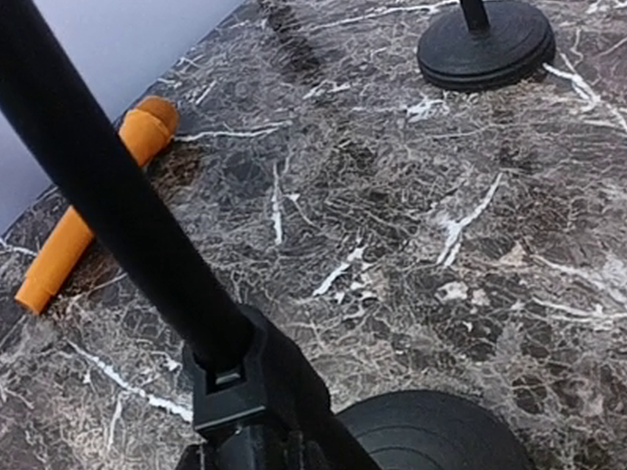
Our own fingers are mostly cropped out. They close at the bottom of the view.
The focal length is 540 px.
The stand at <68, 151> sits 7 centimetres from the gripper's fingertips.
